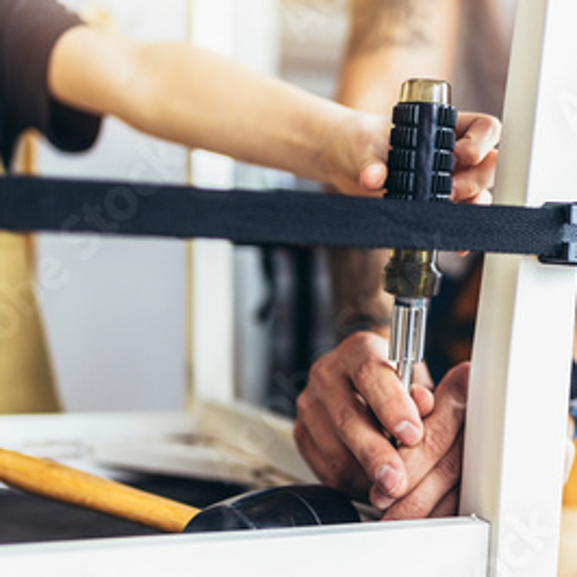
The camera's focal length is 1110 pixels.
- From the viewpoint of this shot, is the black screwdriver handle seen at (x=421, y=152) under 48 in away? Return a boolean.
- True
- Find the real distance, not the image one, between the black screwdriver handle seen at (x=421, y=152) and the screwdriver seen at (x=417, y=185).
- Roughly 0.7 in.
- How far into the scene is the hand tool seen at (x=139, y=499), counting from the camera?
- Roughly 27.9 in.
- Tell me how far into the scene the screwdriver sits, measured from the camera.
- Roughly 24.1 in.
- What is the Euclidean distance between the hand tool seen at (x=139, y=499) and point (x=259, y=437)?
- Roughly 10.0 in.
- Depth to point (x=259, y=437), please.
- Roughly 37.7 in.
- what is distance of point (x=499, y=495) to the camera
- Roughly 24.8 in.
